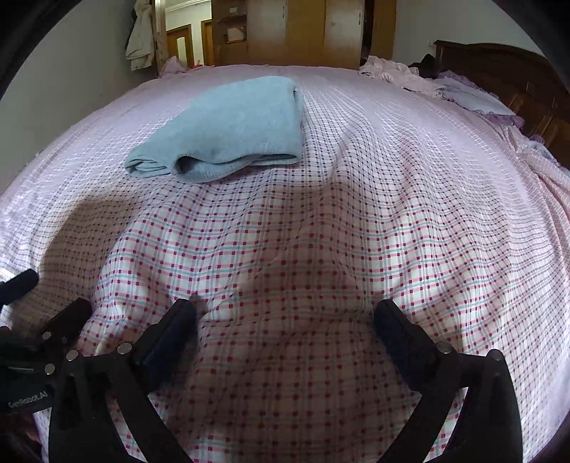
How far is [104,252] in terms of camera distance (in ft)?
0.397

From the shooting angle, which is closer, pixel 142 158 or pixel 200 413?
pixel 200 413

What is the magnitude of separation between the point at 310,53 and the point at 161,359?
8.295 ft

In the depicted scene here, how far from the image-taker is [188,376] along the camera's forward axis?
0.078 metres

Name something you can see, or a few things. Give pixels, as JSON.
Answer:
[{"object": "dark wooden headboard", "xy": [505, 71]}, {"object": "pants", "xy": [234, 128]}, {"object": "pillow", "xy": [470, 95]}]

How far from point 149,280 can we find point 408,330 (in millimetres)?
132

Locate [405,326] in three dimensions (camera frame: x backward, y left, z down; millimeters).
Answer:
(-73, -48, 34)

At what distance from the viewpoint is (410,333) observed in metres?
0.069

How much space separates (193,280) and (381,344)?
103 millimetres

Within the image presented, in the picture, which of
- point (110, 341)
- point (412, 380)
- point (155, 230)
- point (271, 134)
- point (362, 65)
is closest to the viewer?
point (412, 380)

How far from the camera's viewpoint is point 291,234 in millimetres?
128

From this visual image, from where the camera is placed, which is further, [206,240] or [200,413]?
[206,240]

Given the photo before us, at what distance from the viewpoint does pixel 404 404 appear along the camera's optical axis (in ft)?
0.198

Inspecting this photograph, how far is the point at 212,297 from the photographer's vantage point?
10.8 cm

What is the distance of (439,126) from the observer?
0.242 metres

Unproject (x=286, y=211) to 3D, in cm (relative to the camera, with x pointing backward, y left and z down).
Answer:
(-14.0, -0.2, -1.9)

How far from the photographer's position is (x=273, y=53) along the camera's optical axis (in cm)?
167.1

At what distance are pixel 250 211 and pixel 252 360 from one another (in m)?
0.090
